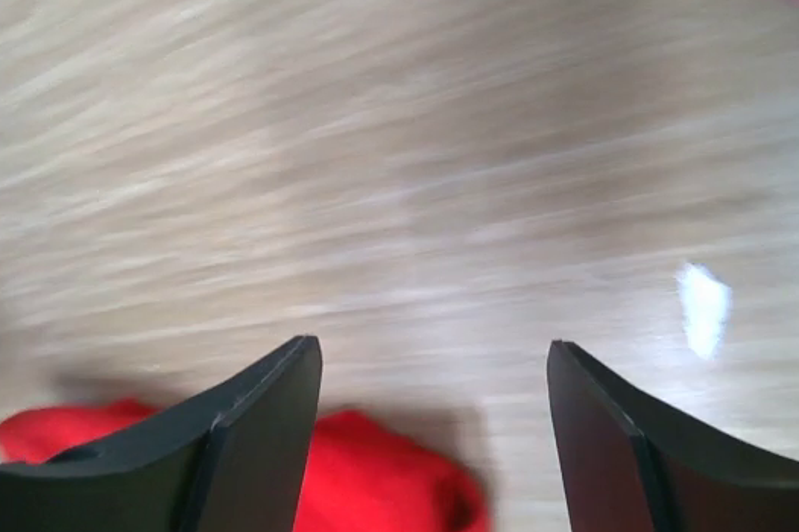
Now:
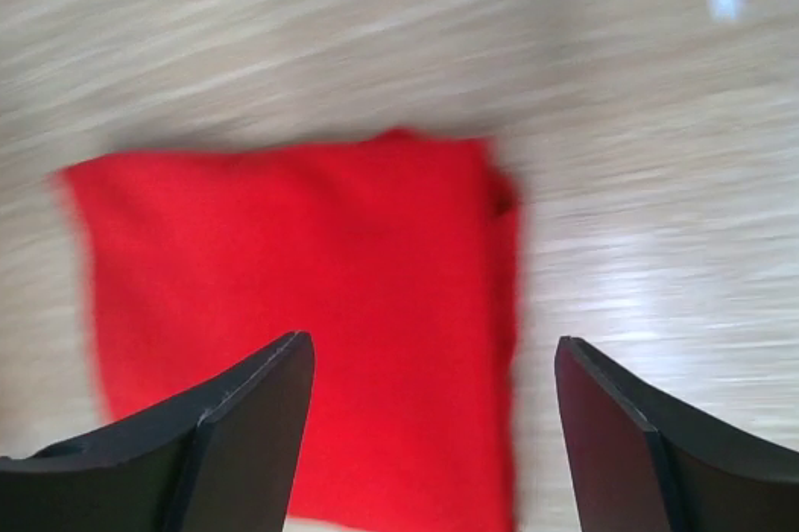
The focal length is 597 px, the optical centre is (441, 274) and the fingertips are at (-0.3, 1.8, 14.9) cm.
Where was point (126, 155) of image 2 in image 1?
[61, 409]
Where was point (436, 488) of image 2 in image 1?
out of view
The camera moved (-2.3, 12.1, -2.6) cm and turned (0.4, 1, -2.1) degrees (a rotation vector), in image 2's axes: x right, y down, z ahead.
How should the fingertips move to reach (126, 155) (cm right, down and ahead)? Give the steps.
In image 1: (61, 409)
Lens distortion: small
Without the rotation = (61, 409) rotated by (-0.4, -1, 2.1) degrees = (41, 401)
Shift in y = 401 - 155 = 246 px
Pixels from centre = 401 - 274 = 127 px
Depth = (focal length * move down - pixels from centre * move ahead) / shift = (597 * 12.1 - 127 * (-2.6)) / 246 = (7223.7 - (-330.2)) / 246 = 7553.9 / 246 = 30.7 cm
Right of the camera = (x - centre x) * depth / focal length = (126 - 441) * 30.7 / 597 = -16.2 cm
Down from the camera = (y - centre y) * depth / focal length = (155 - 274) * 30.7 / 597 = -6.1 cm
From the fingertips = (right, down, depth) - fingertips = (-16.2, -6.1, 30.7) - (-0.3, 1.8, 14.9) = (-15.9, -7.9, 15.8) cm
Would closing now pinch that exact spot? no
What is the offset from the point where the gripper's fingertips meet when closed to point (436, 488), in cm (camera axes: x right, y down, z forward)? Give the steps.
In image 1: out of view, so can't triangulate
Depth by eye: about 30.0 cm
Right of the camera = (x - centre x) * depth / focal length = (436 - 441) * 30.0 / 597 = -0.3 cm
Down from the camera = (y - centre y) * depth / focal length = (488 - 274) * 30.0 / 597 = 10.8 cm
From the fingertips = (right, down, depth) - fingertips = (-0.3, 10.8, 30.0) - (-0.3, 1.8, 14.9) = (0.0, 9.0, 15.1) cm
Would closing now pinch that exact spot? no
